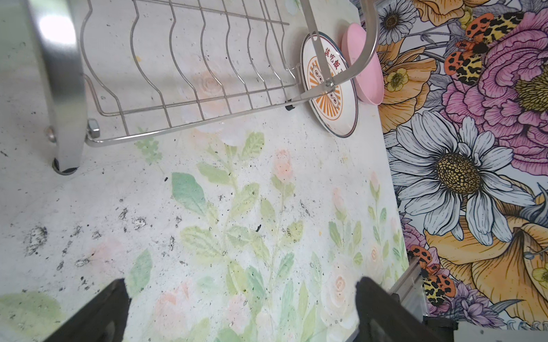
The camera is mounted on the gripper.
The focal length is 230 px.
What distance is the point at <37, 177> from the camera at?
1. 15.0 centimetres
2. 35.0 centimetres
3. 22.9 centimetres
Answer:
1
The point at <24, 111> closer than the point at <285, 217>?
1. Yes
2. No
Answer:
1
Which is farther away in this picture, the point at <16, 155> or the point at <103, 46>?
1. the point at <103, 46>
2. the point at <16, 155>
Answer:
1
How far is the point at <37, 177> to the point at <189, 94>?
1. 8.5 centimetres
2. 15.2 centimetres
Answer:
2
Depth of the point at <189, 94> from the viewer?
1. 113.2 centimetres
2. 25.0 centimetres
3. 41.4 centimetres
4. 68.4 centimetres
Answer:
2
